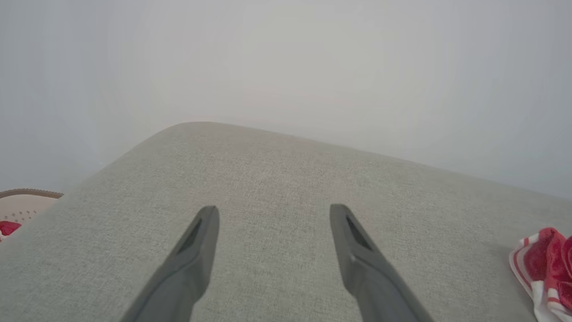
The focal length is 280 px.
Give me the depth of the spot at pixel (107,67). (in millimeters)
654 mm

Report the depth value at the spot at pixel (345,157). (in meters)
0.40 m

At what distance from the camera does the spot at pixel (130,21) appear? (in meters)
0.59 m

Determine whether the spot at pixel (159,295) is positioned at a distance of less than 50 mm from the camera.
no

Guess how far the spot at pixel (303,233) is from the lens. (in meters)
0.26 m

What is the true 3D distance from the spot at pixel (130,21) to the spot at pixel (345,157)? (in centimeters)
54 cm

